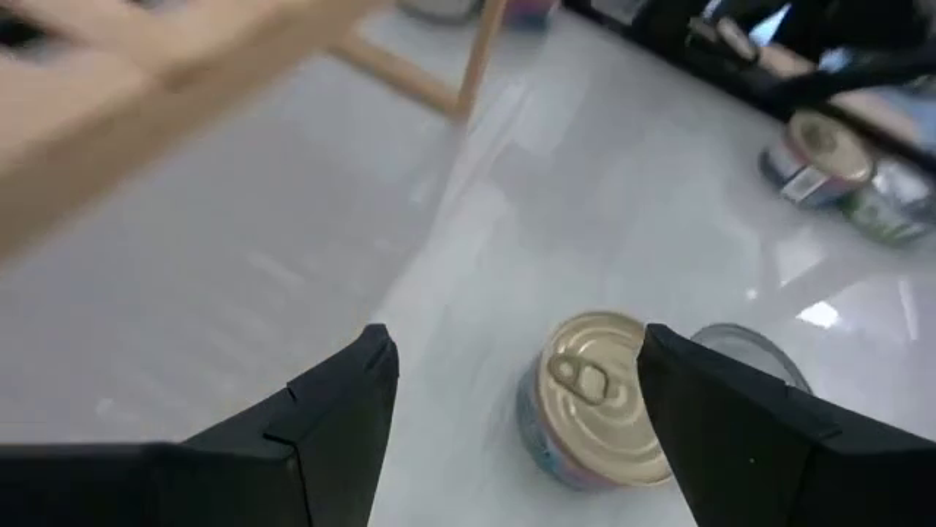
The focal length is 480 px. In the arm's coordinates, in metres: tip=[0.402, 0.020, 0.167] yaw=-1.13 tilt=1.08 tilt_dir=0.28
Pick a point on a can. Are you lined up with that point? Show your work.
Can: at (582, 422)
Where the gripper would land, going straight down: (405, 505)
Offset right in the image ≈ 0.070 m
Offset up in the image ≈ 0.029 m
Image right, in the arm's axes = (cos(yaw), sin(yaw)) = (cos(-1.13), sin(-1.13)) = (0.427, -0.904)
Image up, in the arm's axes = (-sin(yaw), cos(yaw)) = (0.904, 0.427)
Move = offset right · image right + offset up · image up = 0.070 · (0.427, -0.904) + 0.029 · (0.904, 0.427) = (0.056, -0.051) m
New position = tip + move = (0.402, 0.020) + (0.056, -0.051) = (0.458, -0.031) m
Length of the move = √(0.056² + (-0.051)²) = 0.076 m
Lined up (within 0.02 m)? 0.076 ≥ 0.02, so no
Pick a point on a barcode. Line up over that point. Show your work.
Barcode: at (810, 177)
Where the gripper would land, going straight down: (405, 505)
Offset right in the image ≈ 0.316 m
Offset up in the image ≈ 0.265 m
Image right, in the arm's axes = (cos(yaw), sin(yaw)) = (cos(-1.13), sin(-1.13)) = (0.427, -0.904)
Image up, in the arm's axes = (-sin(yaw), cos(yaw)) = (0.904, 0.427)
Move = offset right · image right + offset up · image up = 0.316 · (0.427, -0.904) + 0.265 · (0.904, 0.427) = (0.374, -0.173) m
New position = tip + move = (0.402, 0.020) + (0.374, -0.173) = (0.776, -0.153) m
Length of the move = √(0.374² + (-0.173)²) = 0.412 m
Lined up to begin with (within 0.02 m)? 0.412 ≥ 0.02, so no
